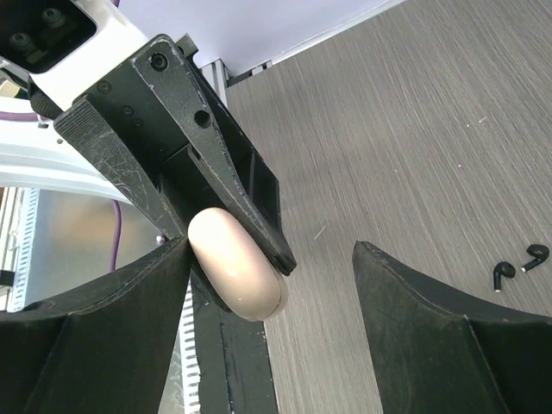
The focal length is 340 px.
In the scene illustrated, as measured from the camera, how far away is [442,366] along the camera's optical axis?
0.068m

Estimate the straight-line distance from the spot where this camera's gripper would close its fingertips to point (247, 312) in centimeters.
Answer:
3.0

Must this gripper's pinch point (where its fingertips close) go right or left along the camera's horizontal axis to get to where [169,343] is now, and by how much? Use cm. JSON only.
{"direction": "left", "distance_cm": 3.6}

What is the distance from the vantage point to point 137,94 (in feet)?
0.560

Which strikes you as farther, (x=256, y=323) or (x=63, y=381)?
(x=256, y=323)

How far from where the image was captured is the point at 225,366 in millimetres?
425

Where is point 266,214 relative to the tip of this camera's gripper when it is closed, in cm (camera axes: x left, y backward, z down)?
(0.3, -3.4, -1.4)

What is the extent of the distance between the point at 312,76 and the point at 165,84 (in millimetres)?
422

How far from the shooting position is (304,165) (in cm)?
48.7

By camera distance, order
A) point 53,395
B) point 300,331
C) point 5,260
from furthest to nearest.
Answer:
point 5,260, point 300,331, point 53,395

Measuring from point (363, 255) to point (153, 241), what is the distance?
481 mm

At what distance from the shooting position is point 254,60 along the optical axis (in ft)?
2.155

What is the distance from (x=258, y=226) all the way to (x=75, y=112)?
3.96 inches

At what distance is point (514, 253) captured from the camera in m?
0.349

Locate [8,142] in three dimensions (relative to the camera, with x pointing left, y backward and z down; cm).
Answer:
(23.3, -28.9, -5.5)

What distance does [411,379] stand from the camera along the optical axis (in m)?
0.084

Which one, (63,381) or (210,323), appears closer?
(63,381)

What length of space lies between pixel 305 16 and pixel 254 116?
0.695ft

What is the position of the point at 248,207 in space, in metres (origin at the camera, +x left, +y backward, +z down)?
(0.013, -0.152, 0.000)

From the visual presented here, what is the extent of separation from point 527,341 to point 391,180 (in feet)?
1.315

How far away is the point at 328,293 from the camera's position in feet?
1.349

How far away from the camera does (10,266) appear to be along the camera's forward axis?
26.32 inches

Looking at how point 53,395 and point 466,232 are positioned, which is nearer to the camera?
point 53,395

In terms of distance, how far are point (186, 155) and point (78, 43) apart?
75 mm

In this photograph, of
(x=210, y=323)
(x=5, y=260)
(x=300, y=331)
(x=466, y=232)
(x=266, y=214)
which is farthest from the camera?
(x=5, y=260)

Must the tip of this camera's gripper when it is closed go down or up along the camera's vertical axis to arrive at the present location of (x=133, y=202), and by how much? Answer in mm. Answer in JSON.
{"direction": "up", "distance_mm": 20}

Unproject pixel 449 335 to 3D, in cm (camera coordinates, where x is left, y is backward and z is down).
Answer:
(-3.4, -6.5, 2.5)
